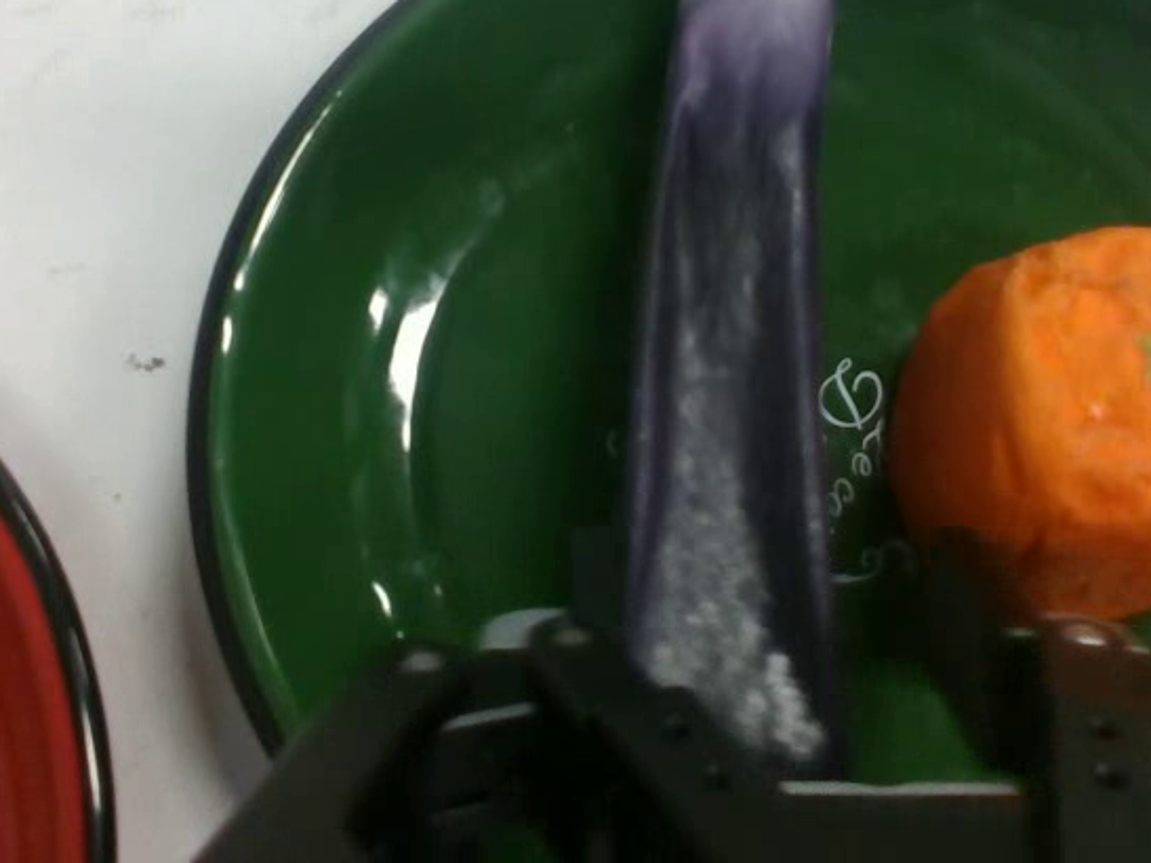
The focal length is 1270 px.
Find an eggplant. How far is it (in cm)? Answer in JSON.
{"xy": [741, 272], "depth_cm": 20.5}
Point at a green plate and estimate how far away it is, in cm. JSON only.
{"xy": [411, 358], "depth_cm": 24.8}
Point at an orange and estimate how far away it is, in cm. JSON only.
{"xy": [1074, 422], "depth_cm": 18.9}
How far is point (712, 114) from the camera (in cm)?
22.1
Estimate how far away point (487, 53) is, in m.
0.25
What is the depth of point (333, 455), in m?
0.23
